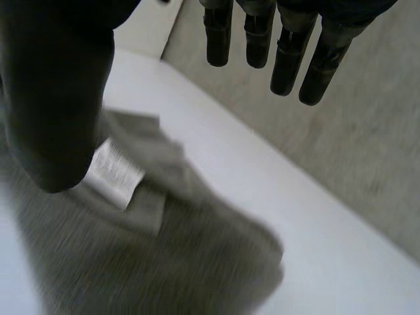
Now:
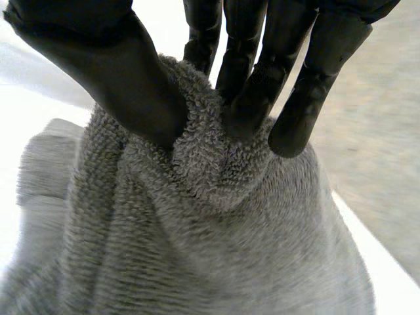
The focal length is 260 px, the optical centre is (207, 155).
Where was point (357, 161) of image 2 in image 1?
[249, 90]
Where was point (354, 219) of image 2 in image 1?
[254, 136]
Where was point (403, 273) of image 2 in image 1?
[290, 164]
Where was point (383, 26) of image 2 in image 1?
out of view
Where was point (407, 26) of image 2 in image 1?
out of view
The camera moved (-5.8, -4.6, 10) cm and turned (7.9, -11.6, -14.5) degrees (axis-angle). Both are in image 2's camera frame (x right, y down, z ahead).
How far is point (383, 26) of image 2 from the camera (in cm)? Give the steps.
In image 1: out of view, so can't triangulate
Depth ≈ 61.5 cm
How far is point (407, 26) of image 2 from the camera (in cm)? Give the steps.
In image 1: out of view, so can't triangulate
Depth ≈ 57.5 cm
